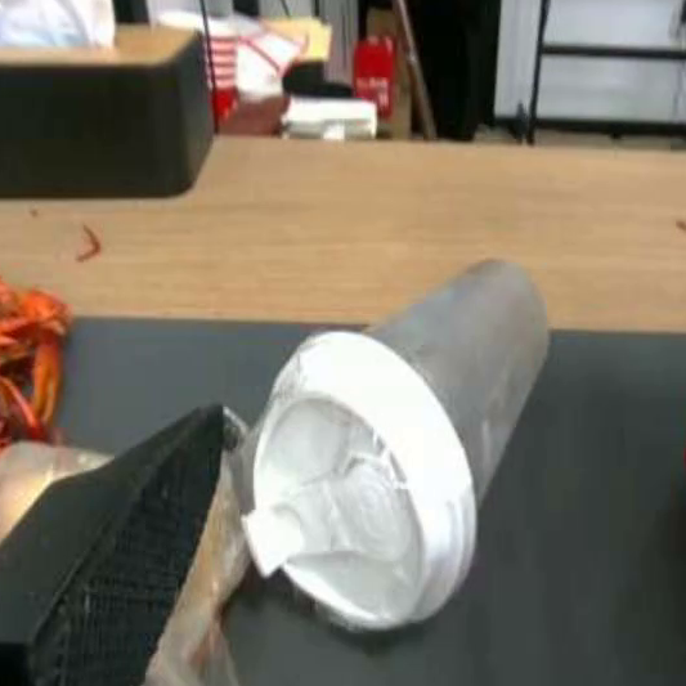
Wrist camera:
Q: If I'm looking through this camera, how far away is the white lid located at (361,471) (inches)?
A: Approx. 8.7 in
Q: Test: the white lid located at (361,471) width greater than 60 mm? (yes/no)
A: Yes
